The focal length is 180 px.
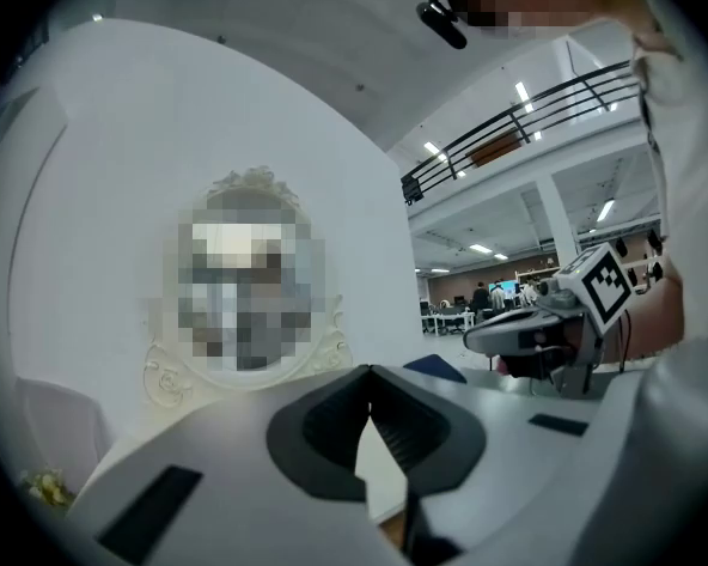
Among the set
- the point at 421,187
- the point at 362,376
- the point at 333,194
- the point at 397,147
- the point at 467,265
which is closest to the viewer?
the point at 362,376

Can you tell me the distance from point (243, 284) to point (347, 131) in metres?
0.960

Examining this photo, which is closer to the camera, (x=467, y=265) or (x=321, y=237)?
(x=321, y=237)

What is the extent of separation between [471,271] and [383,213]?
545.6 cm

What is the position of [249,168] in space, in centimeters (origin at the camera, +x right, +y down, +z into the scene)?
(-35.4, -37.8, 49.9)

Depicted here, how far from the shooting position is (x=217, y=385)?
1.280ft

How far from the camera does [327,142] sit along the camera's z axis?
28.45 inches

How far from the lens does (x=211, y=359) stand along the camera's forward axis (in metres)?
0.408

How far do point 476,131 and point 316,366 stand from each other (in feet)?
11.790

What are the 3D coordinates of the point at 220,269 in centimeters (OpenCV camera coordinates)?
(-38.7, -3.5, 46.4)

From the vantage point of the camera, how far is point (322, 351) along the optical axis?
0.578 m

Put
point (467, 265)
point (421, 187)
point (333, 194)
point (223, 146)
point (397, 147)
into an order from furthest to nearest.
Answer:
1. point (467, 265)
2. point (397, 147)
3. point (421, 187)
4. point (333, 194)
5. point (223, 146)

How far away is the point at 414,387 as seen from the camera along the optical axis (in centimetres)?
7.8

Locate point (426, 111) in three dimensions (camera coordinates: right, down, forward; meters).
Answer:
(1.451, -3.553, 2.697)

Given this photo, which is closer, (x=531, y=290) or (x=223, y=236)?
(x=223, y=236)

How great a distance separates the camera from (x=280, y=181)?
55.9 centimetres

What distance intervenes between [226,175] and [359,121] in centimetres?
429.5

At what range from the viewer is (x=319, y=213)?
647mm

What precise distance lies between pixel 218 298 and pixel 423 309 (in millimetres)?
5653

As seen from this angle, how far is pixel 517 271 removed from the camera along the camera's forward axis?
420.9 cm

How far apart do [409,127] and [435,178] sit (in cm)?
177.3

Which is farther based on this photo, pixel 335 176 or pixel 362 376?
pixel 335 176

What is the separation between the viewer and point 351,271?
70.0 centimetres
